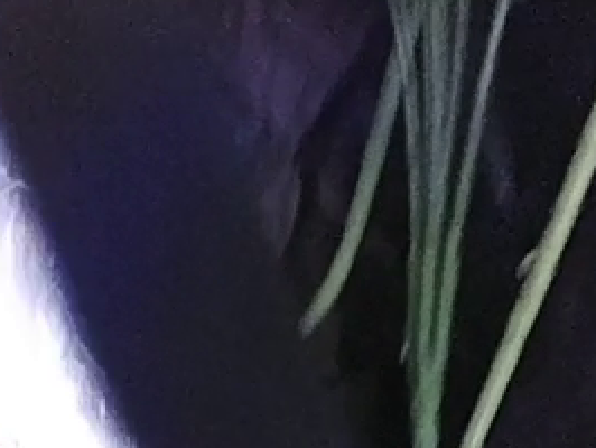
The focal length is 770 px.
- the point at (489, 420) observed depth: 0.156 meters
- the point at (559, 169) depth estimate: 0.152 meters
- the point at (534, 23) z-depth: 0.163 meters
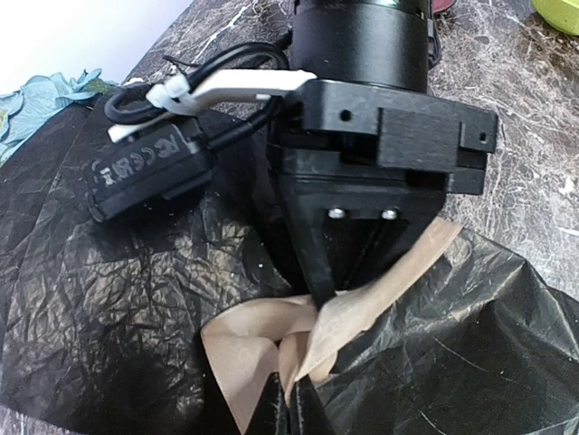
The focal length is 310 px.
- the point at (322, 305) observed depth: 0.131 meters
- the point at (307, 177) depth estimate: 0.098 meters
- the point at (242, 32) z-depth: 0.346 meters
